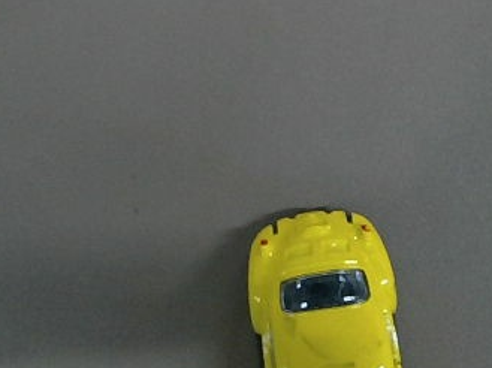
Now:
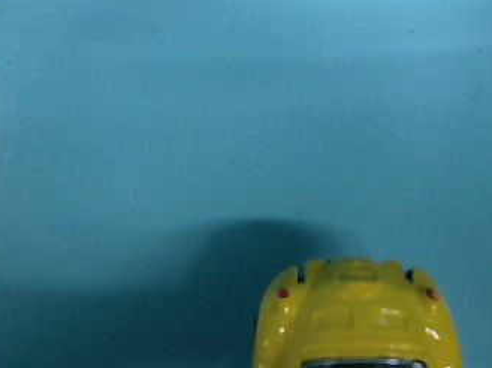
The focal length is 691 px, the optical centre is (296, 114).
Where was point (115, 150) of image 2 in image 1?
out of view
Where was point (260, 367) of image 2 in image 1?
moved
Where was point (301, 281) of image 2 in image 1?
moved
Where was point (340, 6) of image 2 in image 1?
out of view
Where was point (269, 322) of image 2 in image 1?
moved
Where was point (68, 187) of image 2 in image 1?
out of view
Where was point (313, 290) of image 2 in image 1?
moved
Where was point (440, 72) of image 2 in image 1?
out of view
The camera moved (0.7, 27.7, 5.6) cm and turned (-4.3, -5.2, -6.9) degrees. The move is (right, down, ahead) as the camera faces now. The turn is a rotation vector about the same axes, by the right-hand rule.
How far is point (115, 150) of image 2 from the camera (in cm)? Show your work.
In image 1: out of view, so can't triangulate
Depth ~ 19.9 cm
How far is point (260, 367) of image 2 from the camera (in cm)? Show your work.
In image 1: it moved, so can't triangulate
Depth ~ 13.2 cm
